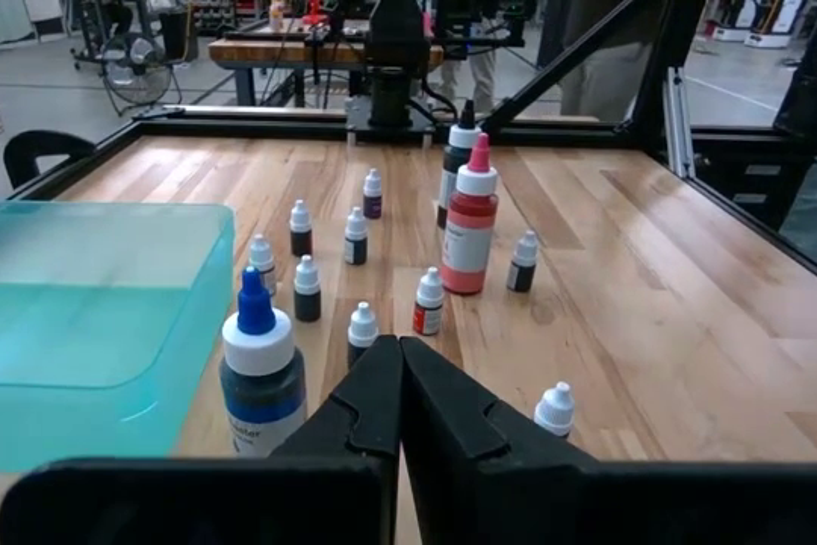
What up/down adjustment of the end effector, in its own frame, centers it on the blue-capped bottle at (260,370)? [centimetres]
down by 4.0
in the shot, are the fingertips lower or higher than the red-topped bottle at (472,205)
lower
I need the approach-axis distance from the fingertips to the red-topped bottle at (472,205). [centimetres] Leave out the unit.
24.5
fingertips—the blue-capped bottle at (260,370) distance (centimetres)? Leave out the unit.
8.9
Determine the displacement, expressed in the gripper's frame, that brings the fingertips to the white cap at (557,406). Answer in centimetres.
right by 8.4 / down by 8.2 / forward by 10.3
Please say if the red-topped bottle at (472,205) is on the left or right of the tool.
right
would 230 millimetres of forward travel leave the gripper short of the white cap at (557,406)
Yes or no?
no
